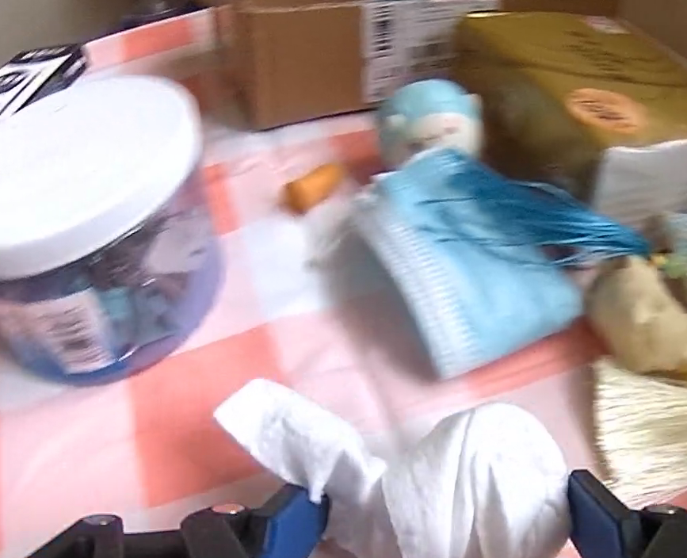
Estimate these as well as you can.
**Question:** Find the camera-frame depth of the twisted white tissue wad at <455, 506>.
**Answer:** Roughly 118 millimetres from the viewpoint.

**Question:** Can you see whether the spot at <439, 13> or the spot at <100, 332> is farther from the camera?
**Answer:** Looks like the spot at <439, 13>.

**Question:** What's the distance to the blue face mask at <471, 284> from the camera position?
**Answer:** About 191 millimetres.

